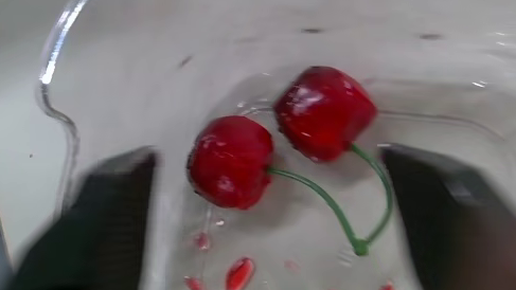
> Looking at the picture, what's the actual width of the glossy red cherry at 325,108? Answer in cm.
2.6 cm.
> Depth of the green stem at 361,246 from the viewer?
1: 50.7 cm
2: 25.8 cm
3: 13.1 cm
3
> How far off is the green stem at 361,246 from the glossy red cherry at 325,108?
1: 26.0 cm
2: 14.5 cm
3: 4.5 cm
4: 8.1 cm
3
